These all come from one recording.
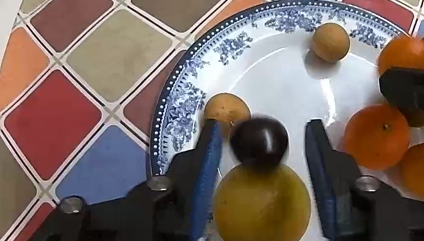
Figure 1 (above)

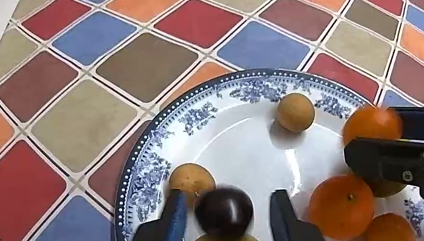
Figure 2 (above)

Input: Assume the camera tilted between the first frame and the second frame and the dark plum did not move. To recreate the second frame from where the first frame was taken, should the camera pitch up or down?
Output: Up
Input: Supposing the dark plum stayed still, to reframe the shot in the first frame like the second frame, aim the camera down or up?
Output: Up
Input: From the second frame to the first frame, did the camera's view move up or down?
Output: Down
